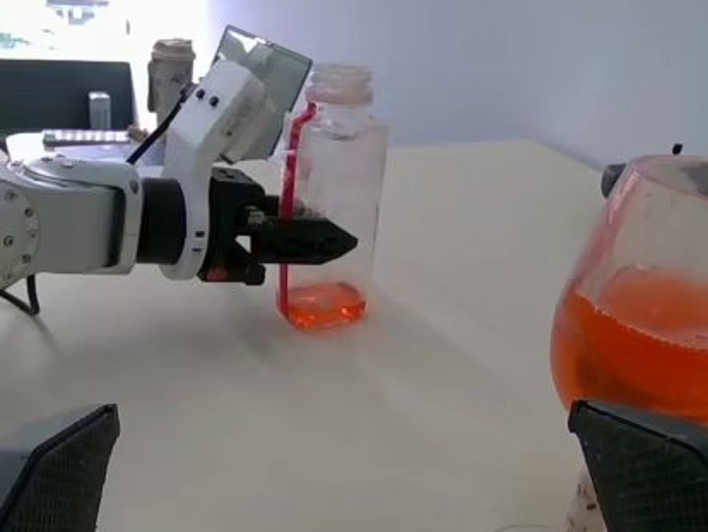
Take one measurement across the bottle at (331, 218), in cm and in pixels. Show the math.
True size ≈ 16.1 cm
Edge pixels: (325, 327), (340, 65)
Apparent size = sqrt((340 - 325)^2 + (327 - 65)^2) = 262 px
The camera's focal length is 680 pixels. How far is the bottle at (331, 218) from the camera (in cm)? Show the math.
Distance from the camera = focal length * true size / apparent size = 680 * 16.1 / 262 = 41.8 cm
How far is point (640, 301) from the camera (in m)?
0.184
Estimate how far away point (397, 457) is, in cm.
34.6
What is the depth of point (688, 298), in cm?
17.7
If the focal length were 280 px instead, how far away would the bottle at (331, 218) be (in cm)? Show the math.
Distance from the camera = focal length * true size / apparent size = 280 * 16.1 / 262 = 17.2 cm
